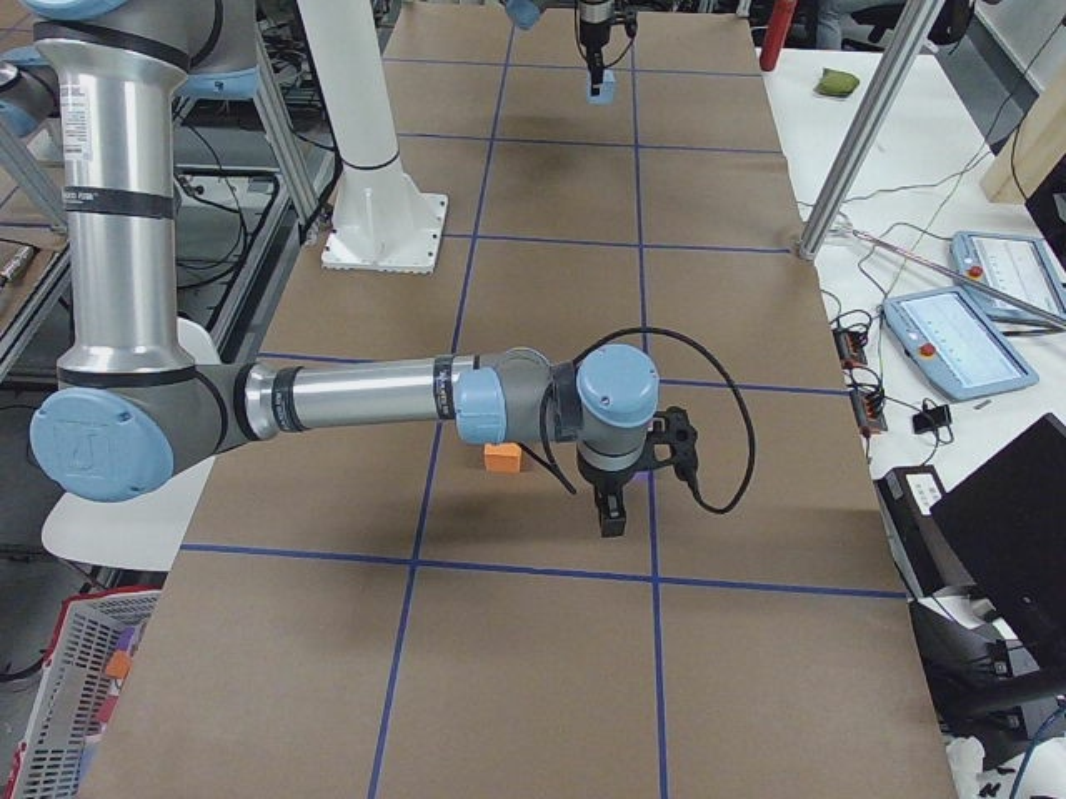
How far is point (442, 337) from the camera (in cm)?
130.1
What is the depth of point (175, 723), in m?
0.887
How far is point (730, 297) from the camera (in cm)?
136.9
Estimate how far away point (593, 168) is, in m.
1.632
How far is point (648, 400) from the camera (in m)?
0.557
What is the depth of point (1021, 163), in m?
1.625
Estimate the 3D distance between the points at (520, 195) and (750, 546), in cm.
100.9
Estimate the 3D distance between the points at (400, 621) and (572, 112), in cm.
146.4
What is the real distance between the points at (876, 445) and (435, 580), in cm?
92.6
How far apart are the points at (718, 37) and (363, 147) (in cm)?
144.7
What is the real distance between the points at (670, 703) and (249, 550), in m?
0.714
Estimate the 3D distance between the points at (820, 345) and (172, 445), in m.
1.184
